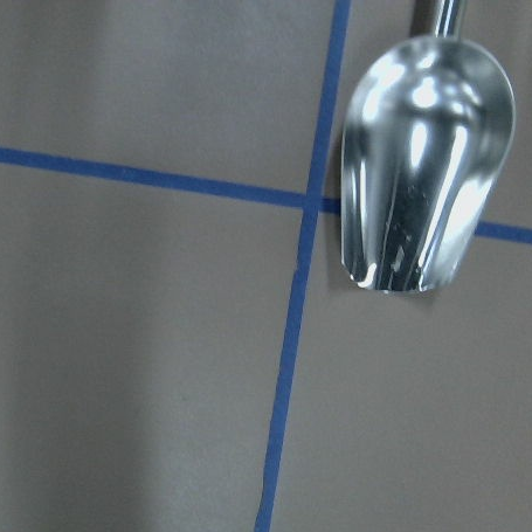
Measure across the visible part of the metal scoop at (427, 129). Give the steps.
Physical size ~ 14.9 cm
Edge pixels: (361, 285), (465, 41)
Size in pixels = sqrt((465 - 361)**2 + (285 - 41)**2) = 265 px
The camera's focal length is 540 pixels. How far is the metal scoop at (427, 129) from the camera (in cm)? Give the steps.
Depth = focal length * physical size / size in pixels = 540 * 14.9 / 265 = 30.4 cm
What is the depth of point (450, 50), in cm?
30.0
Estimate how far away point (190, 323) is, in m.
0.352
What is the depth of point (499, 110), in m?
0.305
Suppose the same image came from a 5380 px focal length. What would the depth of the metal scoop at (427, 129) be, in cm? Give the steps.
Depth = focal length * physical size / size in pixels = 5380 * 14.9 / 265 = 302.5 cm
